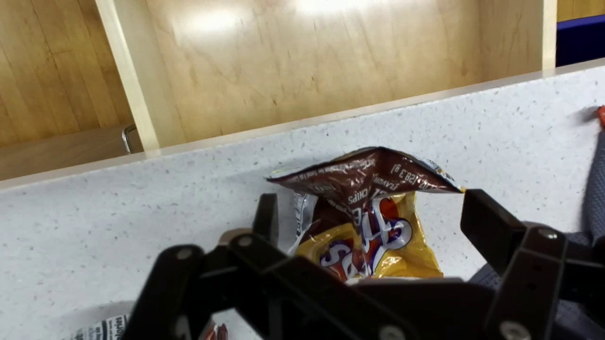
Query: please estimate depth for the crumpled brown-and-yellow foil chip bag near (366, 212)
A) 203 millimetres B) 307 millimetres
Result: A) 203 millimetres
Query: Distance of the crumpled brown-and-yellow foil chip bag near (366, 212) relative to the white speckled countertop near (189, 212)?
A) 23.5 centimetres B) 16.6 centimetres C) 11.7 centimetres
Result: C) 11.7 centimetres
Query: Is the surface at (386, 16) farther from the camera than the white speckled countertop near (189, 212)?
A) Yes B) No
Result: A) Yes
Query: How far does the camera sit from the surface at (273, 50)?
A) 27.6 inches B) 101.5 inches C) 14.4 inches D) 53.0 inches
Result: C) 14.4 inches
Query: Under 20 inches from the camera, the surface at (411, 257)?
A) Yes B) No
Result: A) Yes
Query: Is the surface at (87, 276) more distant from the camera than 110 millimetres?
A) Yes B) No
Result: A) Yes
